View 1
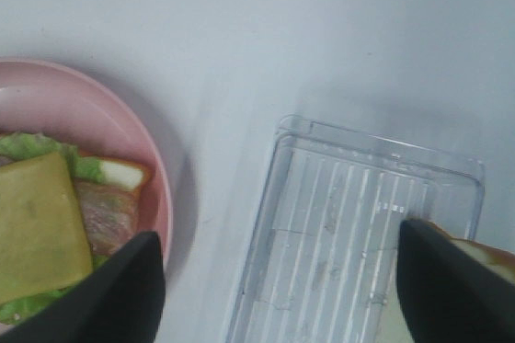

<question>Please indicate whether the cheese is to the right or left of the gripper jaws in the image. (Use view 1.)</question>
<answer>Left.</answer>
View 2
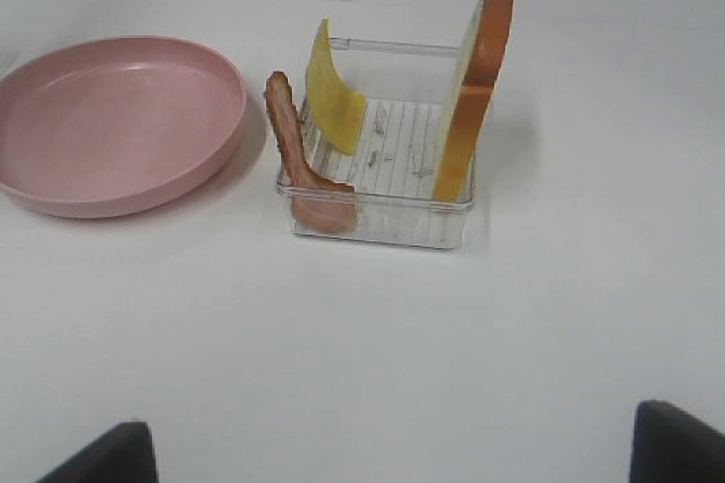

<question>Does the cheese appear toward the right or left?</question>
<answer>Right.</answer>
